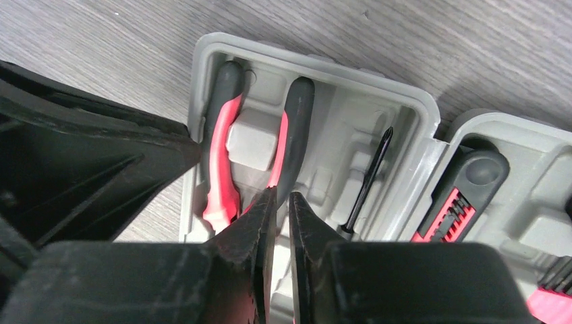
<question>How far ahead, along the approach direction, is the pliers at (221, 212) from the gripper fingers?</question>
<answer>9 millimetres</answer>
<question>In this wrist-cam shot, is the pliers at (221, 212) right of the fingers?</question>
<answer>nope</answer>
